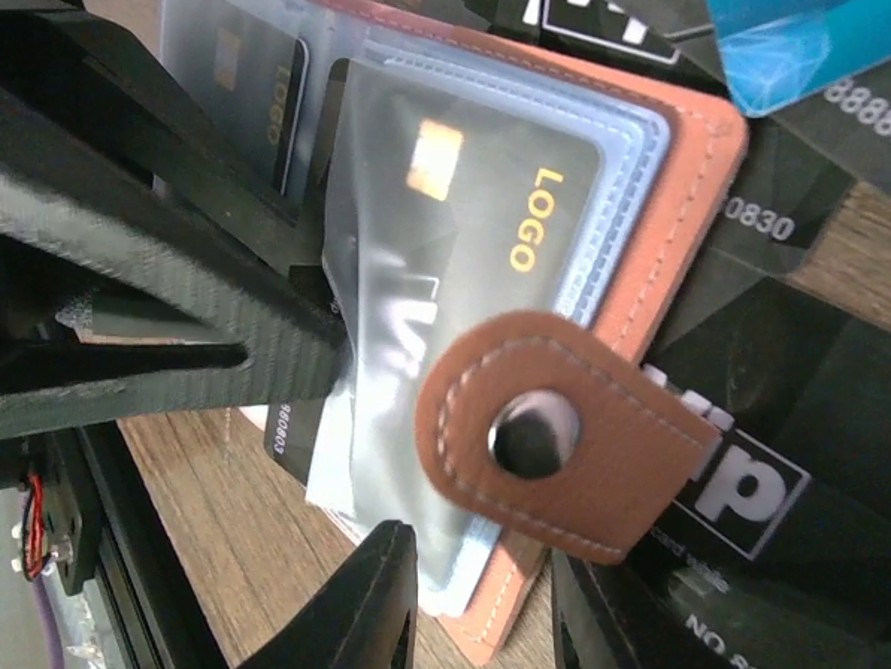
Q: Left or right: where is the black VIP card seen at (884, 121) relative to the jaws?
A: Right
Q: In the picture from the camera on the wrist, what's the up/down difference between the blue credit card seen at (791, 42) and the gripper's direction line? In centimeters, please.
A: 7.5 centimeters up
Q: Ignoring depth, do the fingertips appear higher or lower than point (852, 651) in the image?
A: Higher
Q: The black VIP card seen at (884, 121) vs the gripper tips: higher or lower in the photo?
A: Higher
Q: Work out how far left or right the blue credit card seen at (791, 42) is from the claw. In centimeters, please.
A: 3.6 centimeters to the right
